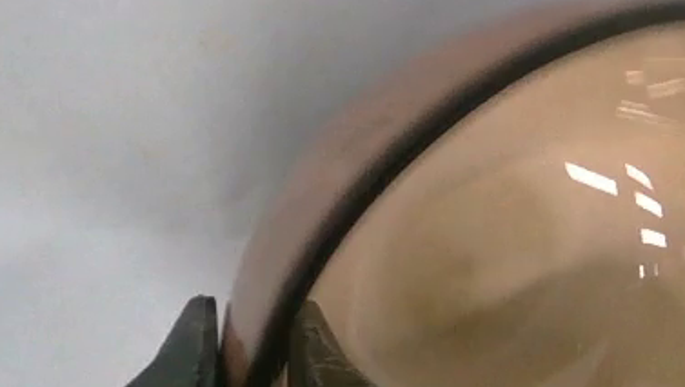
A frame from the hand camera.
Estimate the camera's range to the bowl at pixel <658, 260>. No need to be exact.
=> 17 centimetres
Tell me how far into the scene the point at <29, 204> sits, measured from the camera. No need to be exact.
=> 14 centimetres
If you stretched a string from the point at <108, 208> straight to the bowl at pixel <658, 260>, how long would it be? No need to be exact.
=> 12 centimetres
